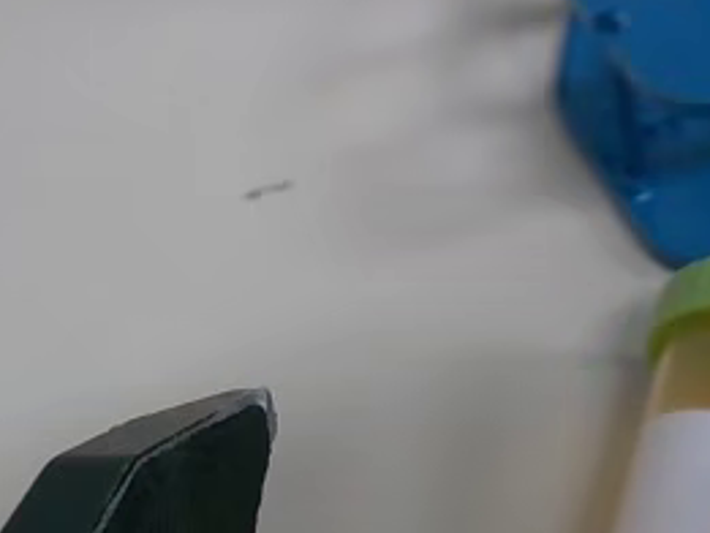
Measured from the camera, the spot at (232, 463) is 9.2 cm away.
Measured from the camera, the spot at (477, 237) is 22.5 cm away.
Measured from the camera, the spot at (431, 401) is 19.9 cm away.
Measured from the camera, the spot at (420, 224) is 23.2 cm away.
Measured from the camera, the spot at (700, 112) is 17.9 cm away.
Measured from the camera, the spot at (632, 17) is 19.3 cm away.
